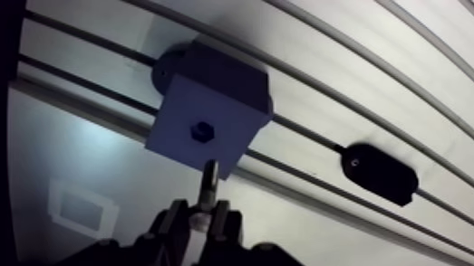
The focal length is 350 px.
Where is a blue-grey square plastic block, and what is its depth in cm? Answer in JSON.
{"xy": [215, 112], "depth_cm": 24.7}
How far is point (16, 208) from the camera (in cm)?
40.9
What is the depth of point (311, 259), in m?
0.468
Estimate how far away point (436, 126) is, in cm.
33.2
